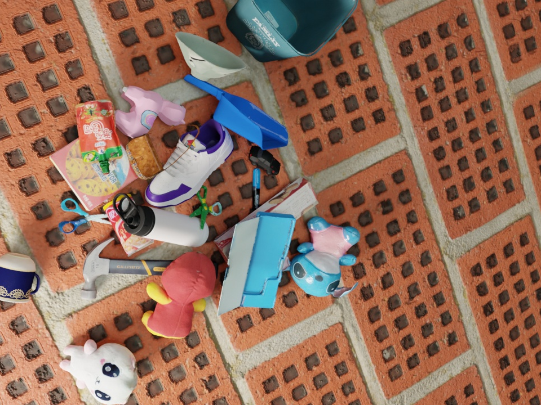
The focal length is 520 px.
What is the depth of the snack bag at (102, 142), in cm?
108.2
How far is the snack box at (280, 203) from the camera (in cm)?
124.2
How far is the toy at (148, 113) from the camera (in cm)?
113.6
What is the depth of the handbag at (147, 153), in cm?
106.1
